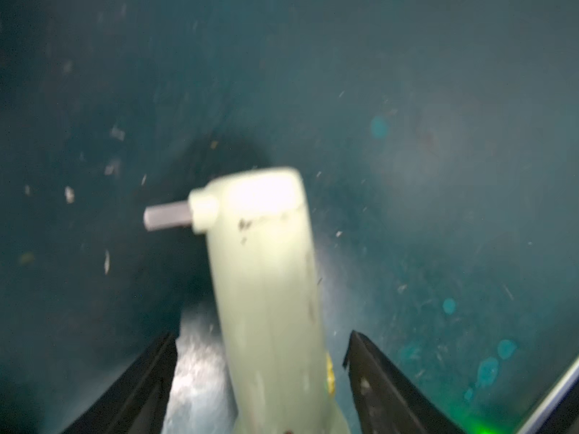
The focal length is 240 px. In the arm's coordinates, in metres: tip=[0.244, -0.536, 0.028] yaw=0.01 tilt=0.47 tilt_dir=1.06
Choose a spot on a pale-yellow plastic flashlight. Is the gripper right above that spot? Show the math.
Pale-yellow plastic flashlight: at (260, 263)
Spot straight below the gripper: (261, 346)
Error right in the picture ≈ -0.006 m
Error up in the picture ≈ 0.038 m
Picture right, in the arm's axes = (cos(yaw), sin(yaw)) = (cos(0.01), sin(0.01)) = (1.000, 0.010)
Picture up, in the arm's axes = (-sin(yaw), cos(yaw)) = (-0.010, 1.000)
Move = error right × picture right + error up × picture up = -0.006 × (1.000, 0.010) + 0.038 × (-0.010, 1.000) = (-0.006, 0.038) m
Goal = tip + move = (0.244, -0.536) + (-0.006, 0.038) = (0.238, -0.498) m
Length of the move = √((-0.006)² + 0.038²) = 0.038 m
Lined up (within 0.02 m)? 0.038 ≥ 0.02, so no
